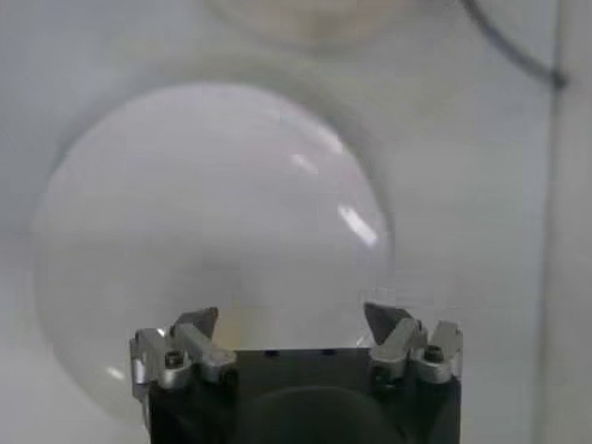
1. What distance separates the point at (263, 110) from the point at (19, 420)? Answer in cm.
about 35.1 cm
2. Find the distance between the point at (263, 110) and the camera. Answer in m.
about 0.375 m
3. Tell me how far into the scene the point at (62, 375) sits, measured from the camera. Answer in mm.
about 341 mm
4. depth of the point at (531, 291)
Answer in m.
about 0.425 m
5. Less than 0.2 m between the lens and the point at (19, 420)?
no
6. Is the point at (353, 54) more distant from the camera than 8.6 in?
yes
